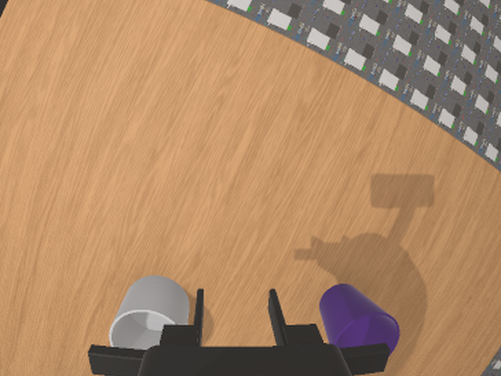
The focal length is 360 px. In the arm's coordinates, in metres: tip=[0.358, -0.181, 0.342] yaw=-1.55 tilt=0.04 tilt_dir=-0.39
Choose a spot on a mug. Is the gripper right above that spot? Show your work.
Mug: at (149, 325)
Spot straight below the gripper: (221, 186)
Error right in the image ≈ -0.099 m
Error up in the image ≈ -0.206 m
Image right, in the arm's axes = (cos(yaw), sin(yaw)) = (cos(-1.55), sin(-1.55)) = (0.021, -1.000)
Image up, in the arm's axes = (-sin(yaw), cos(yaw)) = (1.000, 0.021)
Move = error right × image right + error up × image up = -0.099 × (0.021, -1.000) + (-0.206) × (1.000, 0.021) = (-0.208, 0.095) m
Goal = tip + move = (0.358, -0.181) + (-0.208, 0.095) = (0.150, -0.086) m
Length of the move = √((-0.208)² + 0.095²) = 0.229 m
Lined up (within 0.02 m)? 0.229 ≥ 0.02, so no
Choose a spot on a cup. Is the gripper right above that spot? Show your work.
Cup: at (351, 307)
Spot straight below the gripper: (221, 186)
Error right in the image ≈ 0.160 m
Error up in the image ≈ -0.134 m
Image right, in the arm's axes = (cos(yaw), sin(yaw)) = (cos(-1.55), sin(-1.55)) = (0.021, -1.000)
Image up, in the arm's axes = (-sin(yaw), cos(yaw)) = (1.000, 0.021)
Move = error right × image right + error up × image up = 0.160 × (0.021, -1.000) + (-0.134) × (1.000, 0.021) = (-0.131, -0.163) m
Goal = tip + move = (0.358, -0.181) + (-0.131, -0.163) = (0.227, -0.344) m
Length of the move = √((-0.131)² + (-0.163)²) = 0.209 m
Lined up (within 0.02 m)? 0.209 ≥ 0.02, so no
